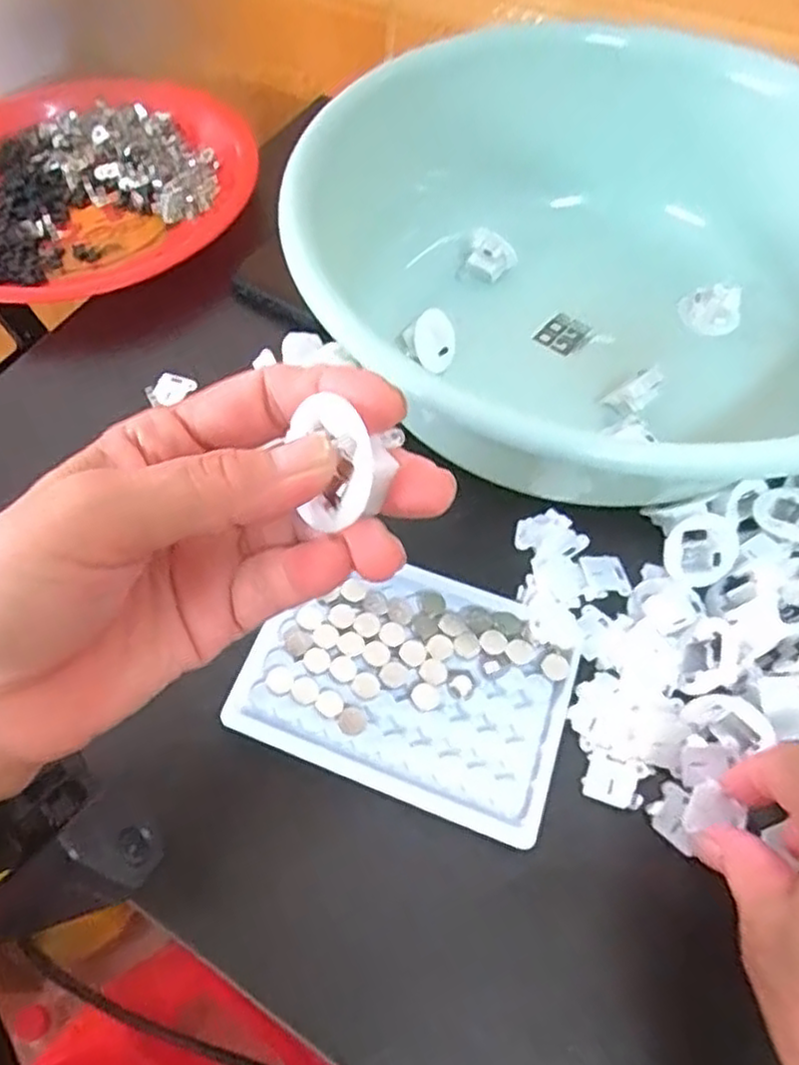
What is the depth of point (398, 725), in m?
0.306
